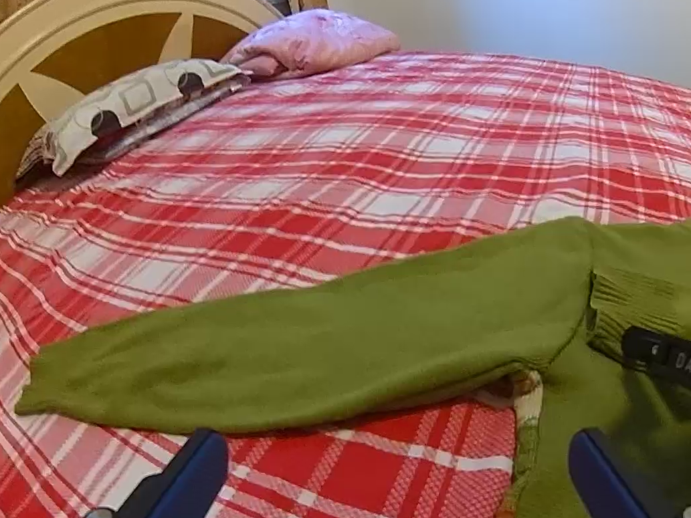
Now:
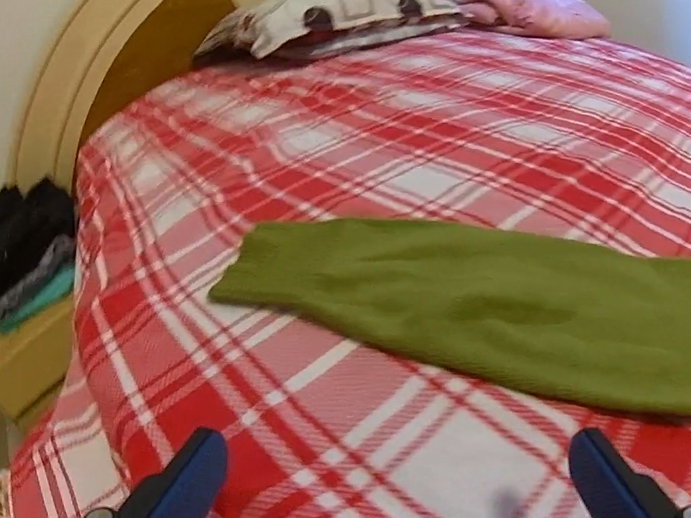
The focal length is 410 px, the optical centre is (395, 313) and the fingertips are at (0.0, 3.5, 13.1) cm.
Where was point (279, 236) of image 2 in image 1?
[50, 355]
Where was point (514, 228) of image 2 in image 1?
[205, 297]
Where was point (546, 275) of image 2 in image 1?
[215, 333]
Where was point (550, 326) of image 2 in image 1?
[207, 377]
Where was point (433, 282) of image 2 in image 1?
[132, 365]
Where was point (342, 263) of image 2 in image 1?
[82, 367]
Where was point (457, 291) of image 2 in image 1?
[143, 368]
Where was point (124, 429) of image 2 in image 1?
out of view
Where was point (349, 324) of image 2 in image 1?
[81, 412]
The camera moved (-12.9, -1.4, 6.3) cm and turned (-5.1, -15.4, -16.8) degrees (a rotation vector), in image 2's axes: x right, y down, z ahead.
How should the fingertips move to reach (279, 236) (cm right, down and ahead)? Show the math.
In image 1: (50, 355)
Lens distortion: too large to triangulate
Estimated depth ~ 24.4 cm
Right of the camera ~ -7.2 cm
Down from the camera ~ -4.8 cm
From the fingertips = (right, down, depth) - fingertips = (-7.2, -4.8, 24.4) - (0.0, 3.5, 13.1) = (-7.2, -8.3, 11.3) cm
Between the fingers? no
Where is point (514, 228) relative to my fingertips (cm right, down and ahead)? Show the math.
In image 1: (205, 297)
Lens distortion: too large to triangulate
Estimated depth ~ 25.5 cm
Right of the camera ~ 7.8 cm
Down from the camera ~ -5.6 cm
From the fingertips = (right, down, depth) - fingertips = (7.8, -5.6, 25.5) - (0.0, 3.5, 13.1) = (7.8, -9.1, 12.4) cm
Between the fingers? no
